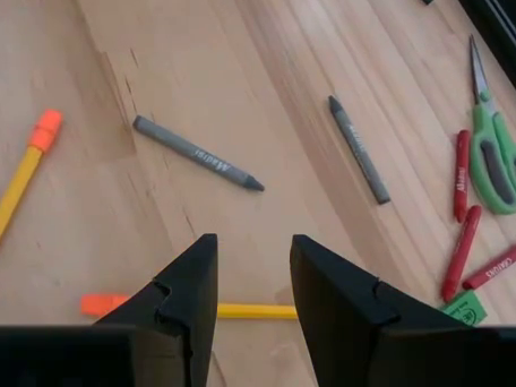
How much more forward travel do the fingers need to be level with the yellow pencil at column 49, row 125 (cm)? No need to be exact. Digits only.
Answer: 10
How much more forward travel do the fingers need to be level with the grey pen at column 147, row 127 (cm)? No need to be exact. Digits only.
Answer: 12
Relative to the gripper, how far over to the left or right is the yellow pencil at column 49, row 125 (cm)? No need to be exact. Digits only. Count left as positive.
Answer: 10
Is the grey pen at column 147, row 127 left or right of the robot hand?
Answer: left
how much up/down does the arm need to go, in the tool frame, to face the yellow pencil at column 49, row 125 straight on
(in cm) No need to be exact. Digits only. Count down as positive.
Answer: -2
